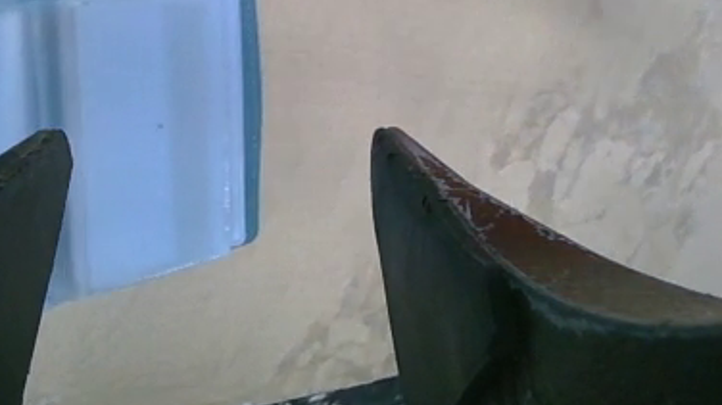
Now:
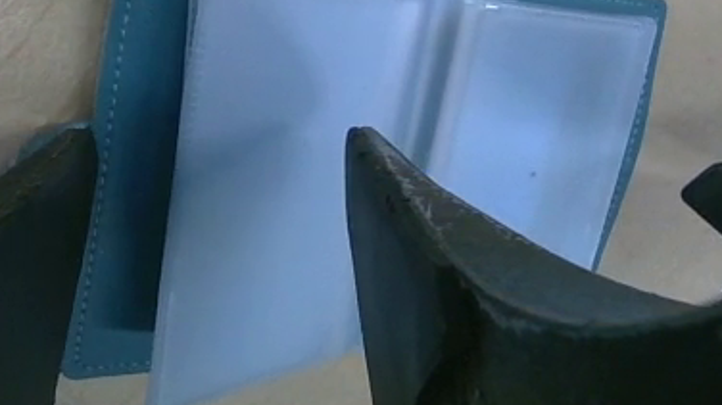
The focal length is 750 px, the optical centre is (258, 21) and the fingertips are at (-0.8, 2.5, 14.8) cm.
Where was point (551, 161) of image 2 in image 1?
[174, 113]
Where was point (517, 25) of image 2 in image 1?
[109, 14]
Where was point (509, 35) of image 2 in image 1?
[104, 24]
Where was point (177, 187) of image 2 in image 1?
out of view
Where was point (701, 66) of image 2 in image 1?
[301, 2]
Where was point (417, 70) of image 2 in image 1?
[33, 68]
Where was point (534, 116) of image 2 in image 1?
[149, 80]
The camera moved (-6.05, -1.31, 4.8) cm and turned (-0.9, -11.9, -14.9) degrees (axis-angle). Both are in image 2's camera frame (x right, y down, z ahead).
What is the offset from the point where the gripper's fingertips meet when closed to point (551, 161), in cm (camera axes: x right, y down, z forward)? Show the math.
Same point in image 1: (174, 113)
Lens distortion: small
With the camera's turn undone = (174, 113) rotated by (0.9, 11.9, 14.9) degrees = (309, 96)
Parallax in x = 309 − 551 = -242 px
Pixels from centre = 309 − 258 = 51 px
Depth = (focal length × move right − pixels from centre × move ahead) ÷ parallax = (750 × (-6.05) − 51 × 4.8) ÷ (-242) = (-4537.5 − 244.8) ÷ (-242) = -4782.3 ÷ (-242) = 19.8 cm
Right of the camera = (x − centre x) × depth ÷ focal length = (551 − 258) × 19.8 ÷ 750 = 7.7 cm
Down from the camera = (y − centre y) × depth ÷ focal length = (161 − 21) × 19.8 ÷ 750 = 3.7 cm
From the fingertips = (right, down, depth) − fingertips = (7.7, 3.7, 19.8) − (-0.8, 2.5, 14.8) = (8.5, 1.2, 5.0) cm
If I closed now, would that point be between the fingertips? no
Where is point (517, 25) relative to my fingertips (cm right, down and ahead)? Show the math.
Same point in image 1: (109, 14)
Lens distortion: small
With the camera's turn undone = (109, 14) rotated by (0.9, 11.9, 14.9) degrees = (273, -15)
Parallax in x = 273 − 517 = -244 px
Pixels from centre = 273 − 258 = 15 px
Depth = (focal length × move right − pixels from centre × move ahead) ÷ parallax = (750 × (-6.05) − 15 × 4.8) ÷ (-244) = (-4537.5 − 72) ÷ (-244) = -4609.5 ÷ (-244) = 18.9 cm
Right of the camera = (x − centre x) × depth ÷ focal length = (517 − 258) × 18.9 ÷ 750 = 6.5 cm
Down from the camera = (y − centre y) × depth ÷ focal length = (25 − 21) × 18.9 ÷ 750 = 0.1 cm
From the fingertips = (right, down, depth) − fingertips = (6.5, 0.1, 18.9) − (-0.8, 2.5, 14.8) = (7.3, -2.4, 4.1) cm
If I closed now, would that point be between the fingertips? no
